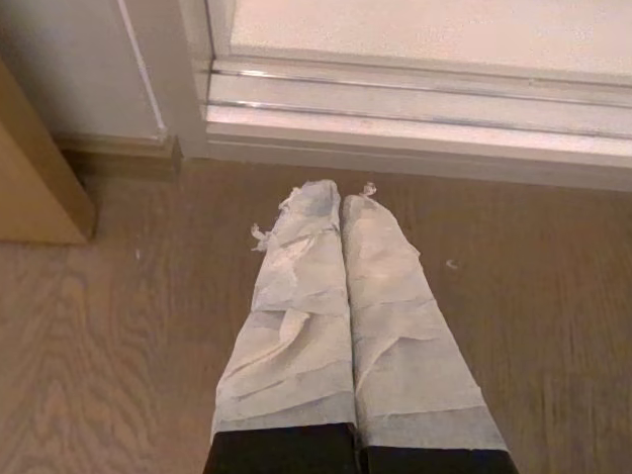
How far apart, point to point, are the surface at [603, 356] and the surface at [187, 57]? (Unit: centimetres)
55.4
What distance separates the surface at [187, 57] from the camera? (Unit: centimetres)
62.4
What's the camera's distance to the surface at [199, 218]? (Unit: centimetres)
78.5
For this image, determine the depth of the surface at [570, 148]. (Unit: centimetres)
77.0
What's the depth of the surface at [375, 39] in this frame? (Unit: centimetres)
79.9
